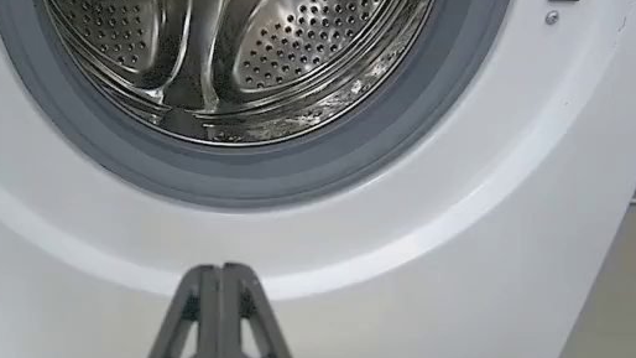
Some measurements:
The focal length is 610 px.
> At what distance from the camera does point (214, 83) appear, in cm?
81.1 cm
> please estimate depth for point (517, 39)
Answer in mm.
447 mm
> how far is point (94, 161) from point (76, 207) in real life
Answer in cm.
4.3 cm
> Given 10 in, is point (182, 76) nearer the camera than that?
nope
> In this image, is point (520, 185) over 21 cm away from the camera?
yep
